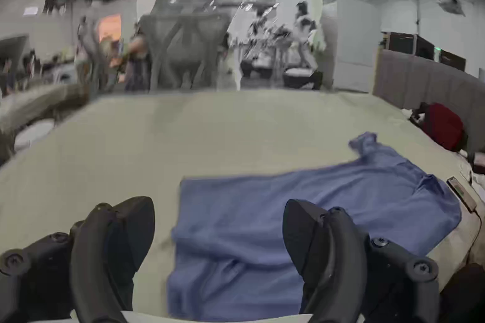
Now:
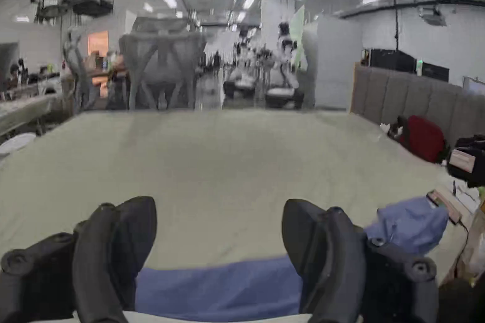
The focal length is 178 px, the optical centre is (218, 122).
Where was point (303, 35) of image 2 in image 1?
[321, 15]
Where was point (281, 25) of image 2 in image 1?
[299, 5]
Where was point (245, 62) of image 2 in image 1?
[262, 41]
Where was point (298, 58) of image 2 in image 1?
[317, 38]
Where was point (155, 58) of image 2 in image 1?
[179, 37]
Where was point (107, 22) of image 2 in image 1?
[118, 7]
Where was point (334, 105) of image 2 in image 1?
[354, 87]
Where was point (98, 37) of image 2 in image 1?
[110, 21]
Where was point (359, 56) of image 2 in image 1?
[378, 39]
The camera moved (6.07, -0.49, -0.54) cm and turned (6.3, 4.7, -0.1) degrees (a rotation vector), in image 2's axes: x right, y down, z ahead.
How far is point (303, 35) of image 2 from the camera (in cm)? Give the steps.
Match in image 1: (321, 15)
Lens distortion: too large to triangulate
Estimated depth ≈ 334.3 cm
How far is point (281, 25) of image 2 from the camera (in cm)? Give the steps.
Match in image 1: (299, 5)
Lens distortion: too large to triangulate
Estimated depth ≈ 271.7 cm
